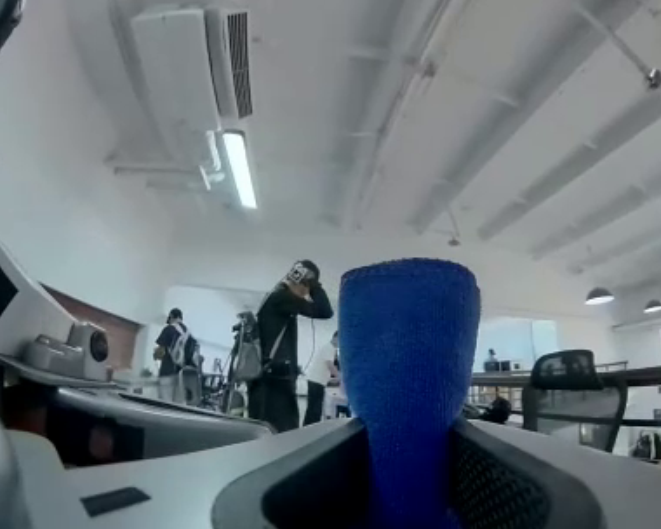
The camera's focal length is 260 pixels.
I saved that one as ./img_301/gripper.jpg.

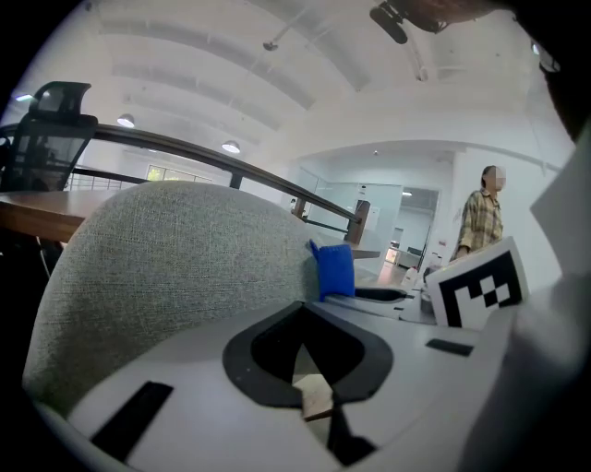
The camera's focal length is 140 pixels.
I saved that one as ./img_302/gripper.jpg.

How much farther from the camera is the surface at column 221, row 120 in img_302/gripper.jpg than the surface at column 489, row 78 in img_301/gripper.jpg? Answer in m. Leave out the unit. 1.34
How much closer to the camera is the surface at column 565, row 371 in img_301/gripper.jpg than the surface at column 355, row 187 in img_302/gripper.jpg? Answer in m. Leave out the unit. 3.13
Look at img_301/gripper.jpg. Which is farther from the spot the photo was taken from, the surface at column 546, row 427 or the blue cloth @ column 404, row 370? surface at column 546, row 427
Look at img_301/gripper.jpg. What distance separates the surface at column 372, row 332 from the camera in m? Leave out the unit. 0.10
